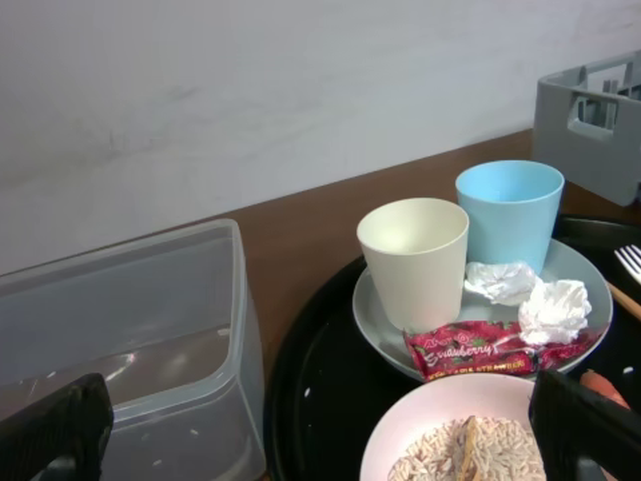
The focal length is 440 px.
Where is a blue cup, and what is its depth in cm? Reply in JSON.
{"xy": [508, 189], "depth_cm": 35.6}
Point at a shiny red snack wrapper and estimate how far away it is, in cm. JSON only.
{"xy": [473, 346], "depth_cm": 28.9}
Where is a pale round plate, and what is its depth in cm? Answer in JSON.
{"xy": [568, 265], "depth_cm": 34.8}
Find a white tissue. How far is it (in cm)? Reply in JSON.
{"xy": [556, 307], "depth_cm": 30.3}
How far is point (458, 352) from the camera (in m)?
0.285
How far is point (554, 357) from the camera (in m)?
0.266
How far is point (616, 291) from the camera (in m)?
0.322
